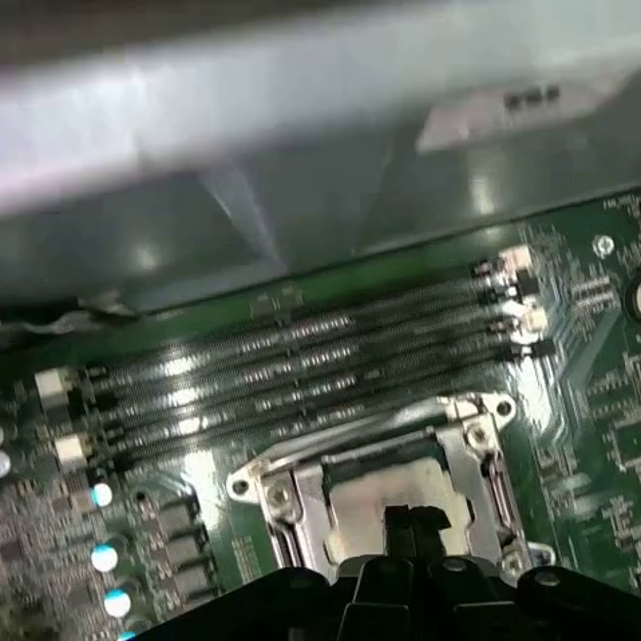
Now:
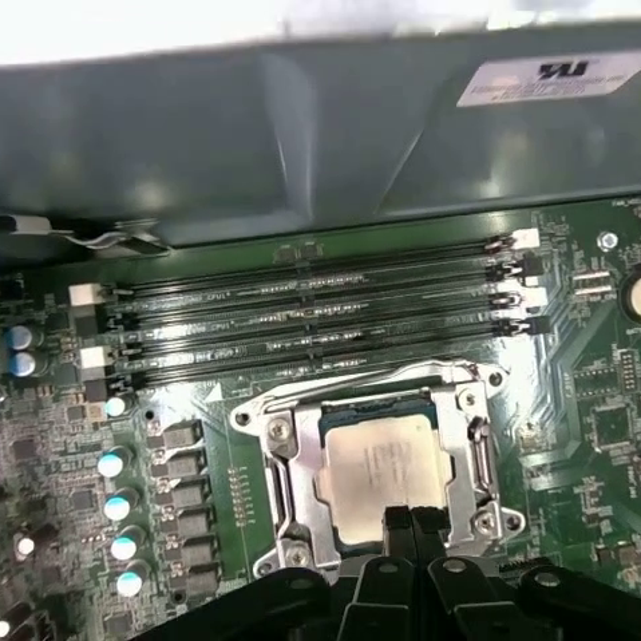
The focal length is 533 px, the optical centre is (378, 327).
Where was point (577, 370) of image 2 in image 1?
[589, 386]
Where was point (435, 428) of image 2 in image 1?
[446, 470]
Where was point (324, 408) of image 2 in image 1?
[325, 464]
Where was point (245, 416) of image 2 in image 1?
[242, 484]
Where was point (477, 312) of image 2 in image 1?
[474, 340]
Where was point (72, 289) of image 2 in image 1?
[39, 378]
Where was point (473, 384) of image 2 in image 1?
[480, 418]
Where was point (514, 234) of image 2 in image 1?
[503, 253]
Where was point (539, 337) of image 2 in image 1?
[544, 358]
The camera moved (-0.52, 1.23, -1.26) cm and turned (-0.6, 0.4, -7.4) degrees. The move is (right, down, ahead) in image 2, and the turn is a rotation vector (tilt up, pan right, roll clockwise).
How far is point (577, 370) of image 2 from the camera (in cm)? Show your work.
Match in image 1: (589, 386)
Lens distortion: small
Without the rotation = (589, 386) rotated by (0.6, -0.4, 7.4) degrees = (575, 407)
Shift in y = 407 - 370 = 37 px
Pixels from centre = 407 - 327 = 80 px
Depth = (focal length * move down - pixels from centre * move ahead) / shift = (533 * 1.23 - 80 * (-1.26)) / 37 = (655.59 - (-100.8)) / 37 = 756.39 / 37 = 20.4 cm
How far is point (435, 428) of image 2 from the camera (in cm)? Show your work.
Match in image 1: (446, 470)
Lens distortion: small
Without the rotation = (446, 470) rotated by (0.6, -0.4, 7.4) degrees = (423, 471)
Shift in y = 471 - 428 = 43 px
Pixels from centre = 471 - 327 = 144 px
Depth = (focal length * move down - pixels from centre * move ahead) / shift = (533 * 1.23 - 144 * (-1.26)) / 43 = (655.59 - (-181.44)) / 43 = 837.03 / 43 = 19.5 cm
